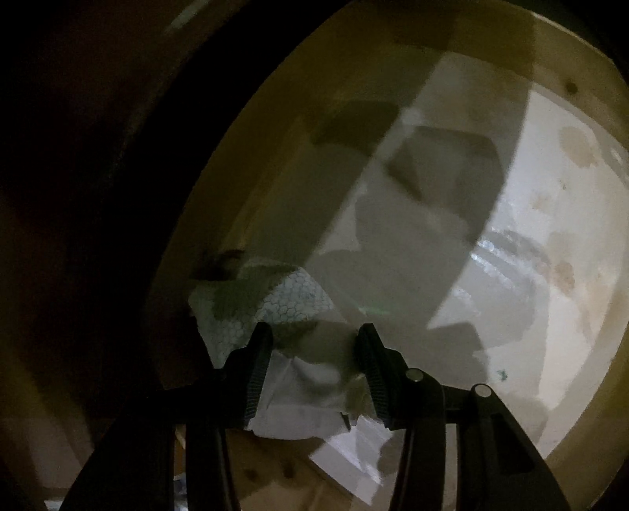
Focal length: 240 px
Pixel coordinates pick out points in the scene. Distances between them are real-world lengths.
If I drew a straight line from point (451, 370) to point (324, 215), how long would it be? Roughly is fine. about 4 inches
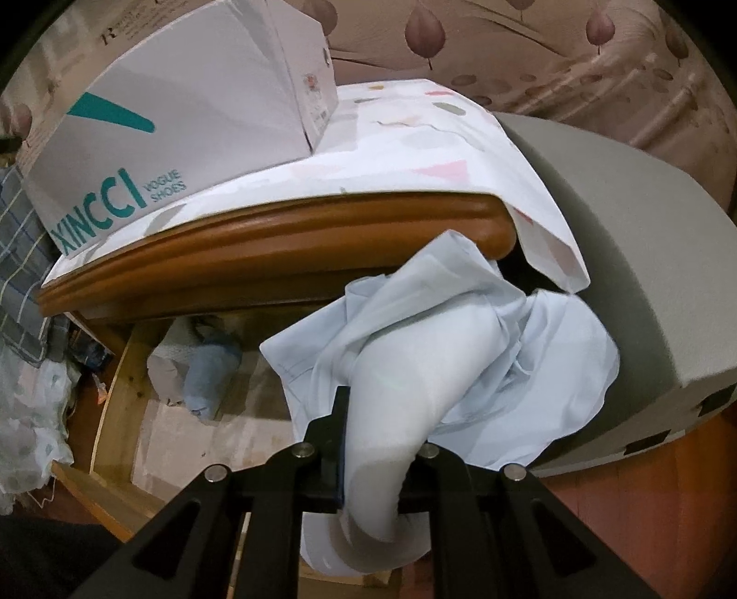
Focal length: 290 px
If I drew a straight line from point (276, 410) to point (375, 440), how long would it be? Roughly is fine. about 9 inches
